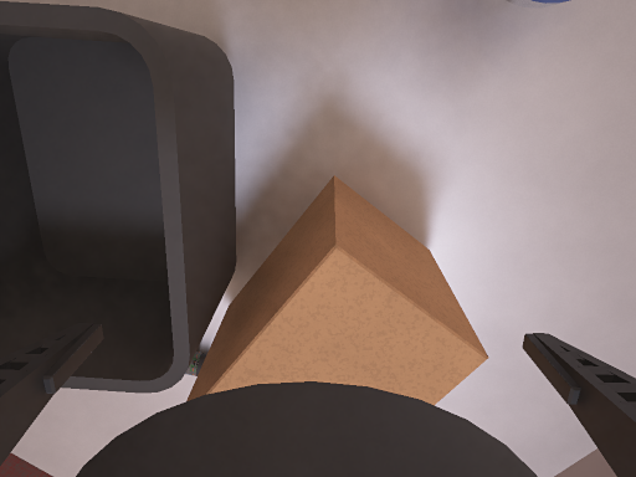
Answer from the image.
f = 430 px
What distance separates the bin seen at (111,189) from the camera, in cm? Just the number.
23.0
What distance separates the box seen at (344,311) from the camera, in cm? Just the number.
14.3
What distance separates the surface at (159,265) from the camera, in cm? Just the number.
24.6
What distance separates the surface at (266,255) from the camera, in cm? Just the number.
24.5
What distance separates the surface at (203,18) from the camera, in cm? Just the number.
20.1
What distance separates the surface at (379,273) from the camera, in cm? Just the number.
14.1
